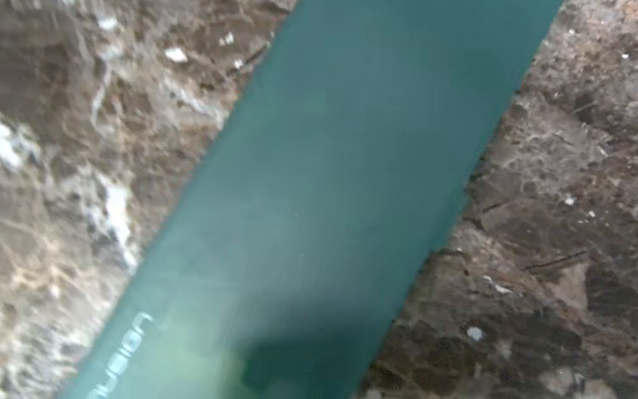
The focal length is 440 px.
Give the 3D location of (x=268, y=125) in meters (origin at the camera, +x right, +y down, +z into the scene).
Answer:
(-0.014, -0.020, 0.130)

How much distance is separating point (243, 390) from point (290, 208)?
1.87 inches

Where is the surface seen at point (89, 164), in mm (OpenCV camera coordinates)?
(-77, -12, 163)

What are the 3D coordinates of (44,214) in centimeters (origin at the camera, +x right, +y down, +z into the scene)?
(-9.2, 0.4, 16.5)

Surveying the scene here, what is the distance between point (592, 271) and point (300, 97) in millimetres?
109

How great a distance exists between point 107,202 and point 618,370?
17.9cm

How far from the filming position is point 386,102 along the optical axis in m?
0.126

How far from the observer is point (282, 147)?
5.08 inches

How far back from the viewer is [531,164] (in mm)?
140

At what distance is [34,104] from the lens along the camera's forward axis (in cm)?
16.7

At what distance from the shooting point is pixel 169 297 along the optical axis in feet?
0.428

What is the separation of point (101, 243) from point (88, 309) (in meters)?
0.021

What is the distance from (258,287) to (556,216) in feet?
0.323

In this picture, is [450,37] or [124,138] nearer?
[450,37]

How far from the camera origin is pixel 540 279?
13.8 centimetres

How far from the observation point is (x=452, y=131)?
12.3 centimetres

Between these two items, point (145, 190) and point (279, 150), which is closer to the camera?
point (279, 150)

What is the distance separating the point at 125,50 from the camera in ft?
0.534

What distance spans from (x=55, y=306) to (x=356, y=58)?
0.419 ft

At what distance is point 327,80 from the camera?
5.06 inches

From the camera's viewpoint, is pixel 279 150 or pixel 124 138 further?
pixel 124 138
